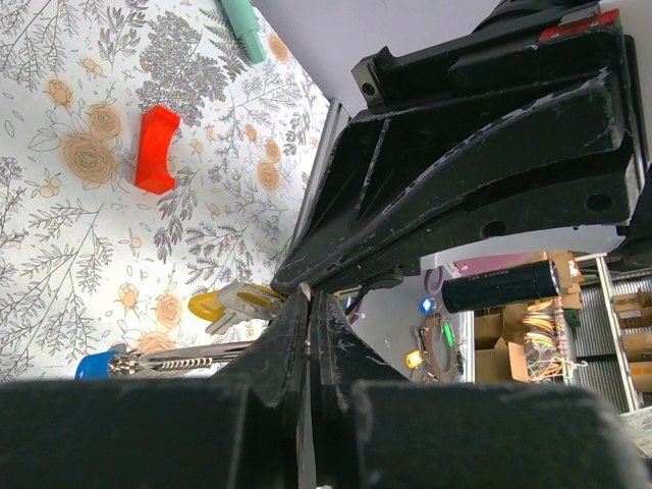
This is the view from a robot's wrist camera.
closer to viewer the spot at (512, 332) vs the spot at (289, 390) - the spot at (289, 390)
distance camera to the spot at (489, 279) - 84 cm
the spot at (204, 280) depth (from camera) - 42 cm
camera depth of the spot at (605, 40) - 12 cm
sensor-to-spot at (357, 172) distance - 18 cm
